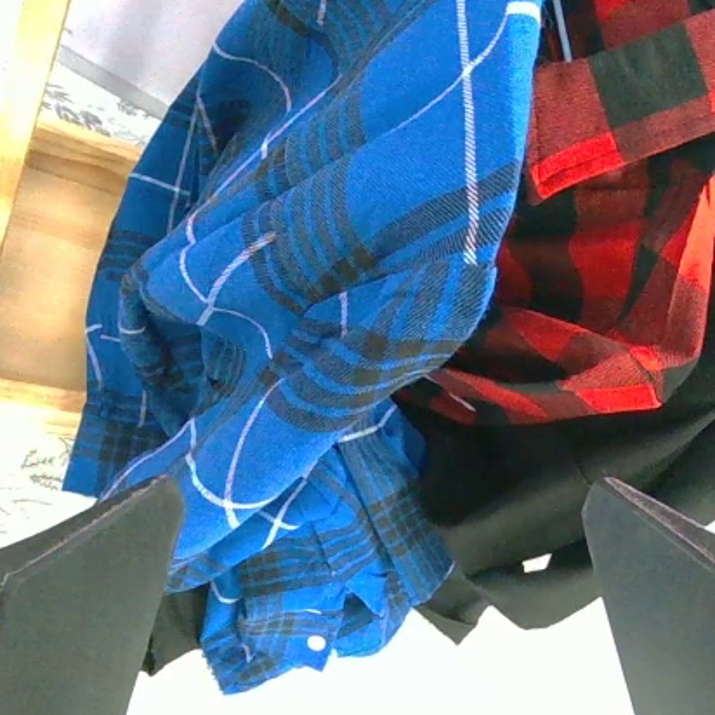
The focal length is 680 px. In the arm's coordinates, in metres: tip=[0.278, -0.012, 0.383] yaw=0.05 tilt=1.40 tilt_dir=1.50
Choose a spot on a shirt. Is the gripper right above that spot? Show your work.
Shirt: pixel (297, 261)
Going straight down, the gripper lands at: (43, 655)
Error right in the image: about -0.006 m, after correcting for the viewing angle (in raw pixels, the point is right of the landing spot)
Error up in the image: about 0.086 m
Image right, in the arm's axes = (cos(yaw), sin(yaw)) = (cos(0.05), sin(0.05)) = (0.999, 0.050)
Image up, in the arm's axes = (-sin(yaw), cos(yaw)) = (-0.050, 0.999)
Move = error right * image right + error up * image up = -0.006 * (0.999, 0.050) + 0.086 * (-0.050, 0.999) = (-0.010, 0.086) m
Target = tip + move = (0.278, -0.012) + (-0.010, 0.086) = (0.268, 0.074) m
Length of the move = sqrt((-0.010)^2 + 0.086^2) = 0.087 m
Lined up (within 0.02 m)? 0.087 >= 0.02, so no
